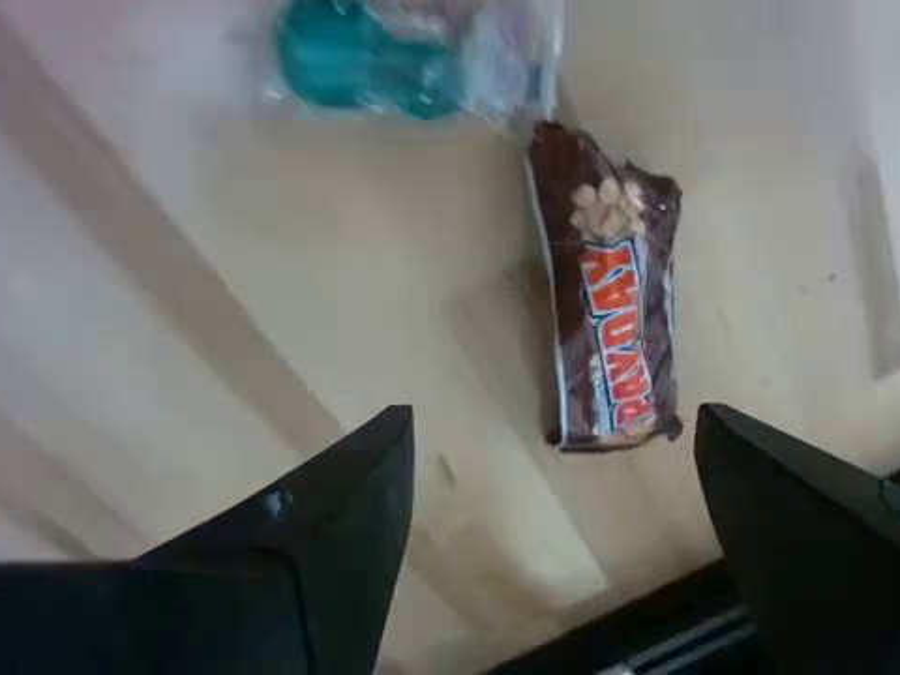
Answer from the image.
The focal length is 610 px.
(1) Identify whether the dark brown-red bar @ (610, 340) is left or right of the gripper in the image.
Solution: right
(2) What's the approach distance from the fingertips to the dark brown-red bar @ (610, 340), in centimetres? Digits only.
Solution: 5.6
